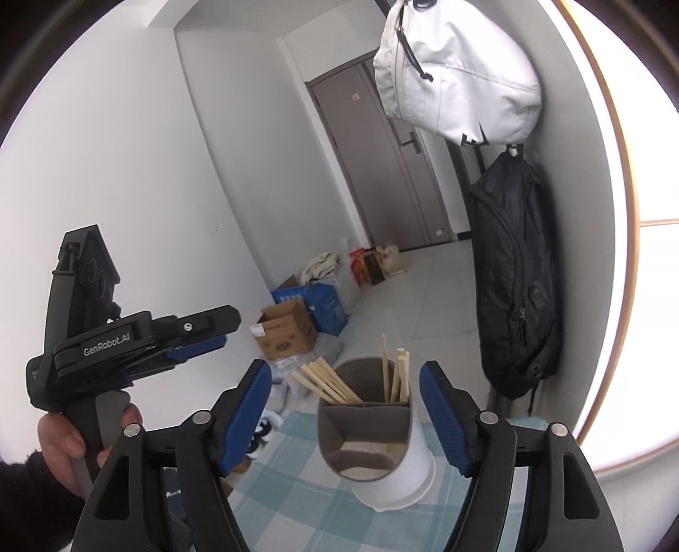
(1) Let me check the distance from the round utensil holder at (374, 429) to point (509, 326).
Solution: 10.9 inches
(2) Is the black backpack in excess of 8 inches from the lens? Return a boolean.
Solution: true
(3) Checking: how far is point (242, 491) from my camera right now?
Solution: 12.4 inches
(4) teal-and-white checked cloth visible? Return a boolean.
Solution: true
